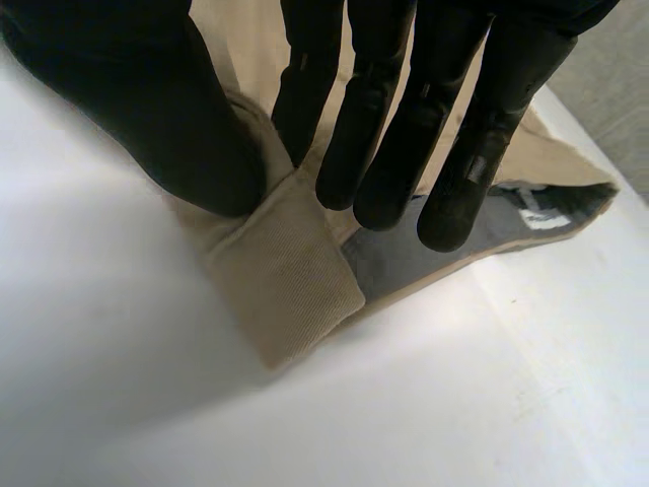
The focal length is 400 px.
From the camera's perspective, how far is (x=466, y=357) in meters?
0.182

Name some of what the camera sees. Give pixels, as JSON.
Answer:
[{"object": "waistband", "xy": [295, 275]}]

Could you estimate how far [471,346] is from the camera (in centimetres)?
18.7

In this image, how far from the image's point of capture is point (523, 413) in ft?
0.591

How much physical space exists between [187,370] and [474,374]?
0.410 feet

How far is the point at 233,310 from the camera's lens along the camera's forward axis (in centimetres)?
13.7

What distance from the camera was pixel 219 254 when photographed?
0.448 ft

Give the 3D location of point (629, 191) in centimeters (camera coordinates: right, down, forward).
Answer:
(44.2, -7.0, 56.8)

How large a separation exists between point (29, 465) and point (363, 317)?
0.372ft

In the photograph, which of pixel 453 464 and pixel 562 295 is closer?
pixel 453 464

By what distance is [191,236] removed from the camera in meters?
0.142

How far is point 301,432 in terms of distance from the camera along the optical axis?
126 mm

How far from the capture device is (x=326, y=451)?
12.7cm

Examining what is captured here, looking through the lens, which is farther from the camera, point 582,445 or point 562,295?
point 562,295

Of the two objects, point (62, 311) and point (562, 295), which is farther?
point (562, 295)

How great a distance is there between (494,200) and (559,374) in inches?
4.57

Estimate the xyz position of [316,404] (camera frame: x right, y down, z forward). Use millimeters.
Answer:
(-1, 55, 134)

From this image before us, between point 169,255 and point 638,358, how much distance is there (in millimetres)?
302
